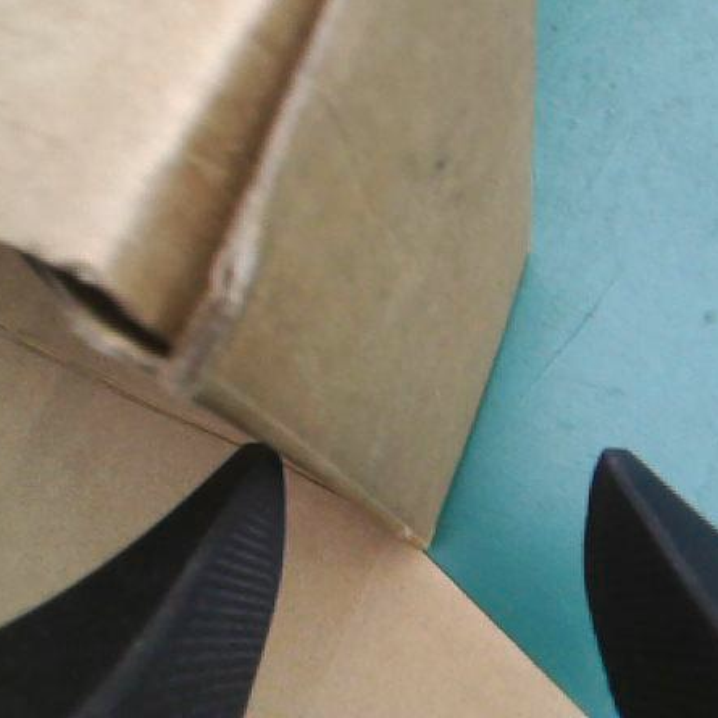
[INFO] distance from camera to the flat-cut brown corrugated-board box at (42,467) (mm): 264
[INFO] the flat-cut brown corrugated-board box at (42,467) lateral position vs fingertips (mm; positive means right): -128
